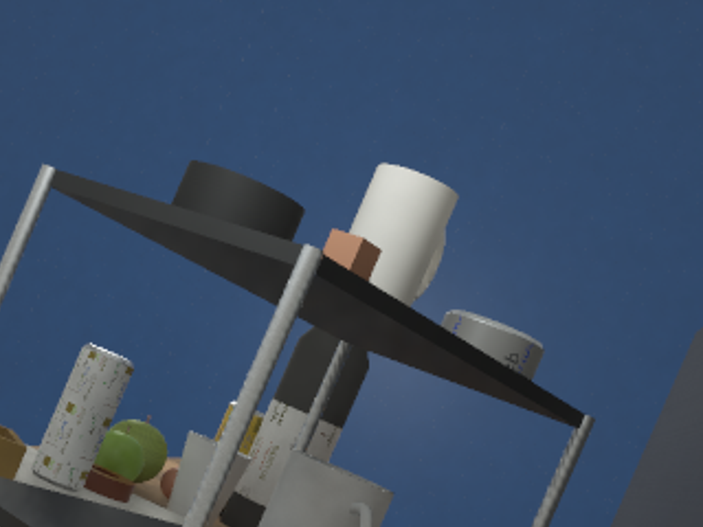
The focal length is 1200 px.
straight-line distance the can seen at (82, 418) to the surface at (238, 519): 32.9 cm
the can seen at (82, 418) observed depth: 107.5 cm
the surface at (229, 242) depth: 75.7 cm
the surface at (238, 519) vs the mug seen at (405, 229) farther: The surface at (238, 519)
